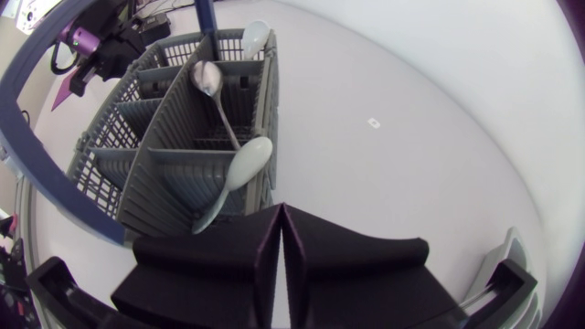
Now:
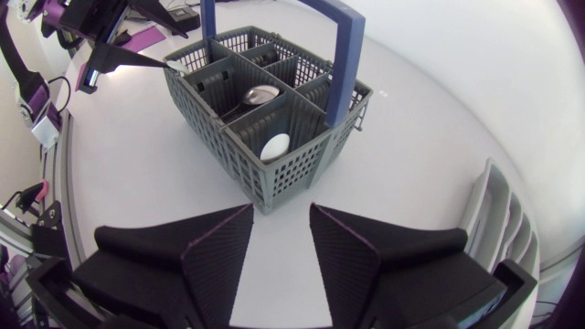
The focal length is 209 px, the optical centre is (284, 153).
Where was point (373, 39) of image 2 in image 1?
[375, 41]
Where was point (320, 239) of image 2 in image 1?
on the gripper
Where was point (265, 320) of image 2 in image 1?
out of view
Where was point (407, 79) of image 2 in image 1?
[414, 96]
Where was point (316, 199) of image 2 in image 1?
hidden
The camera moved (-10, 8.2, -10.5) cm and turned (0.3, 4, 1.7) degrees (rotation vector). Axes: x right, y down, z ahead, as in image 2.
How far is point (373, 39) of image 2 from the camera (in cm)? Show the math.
In image 1: (375, 41)
Lens distortion: too large to triangulate
Depth ≈ 58.9 cm
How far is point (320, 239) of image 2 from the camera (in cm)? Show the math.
In image 1: it moves with the camera, so can't triangulate
Depth ≈ 9.6 cm
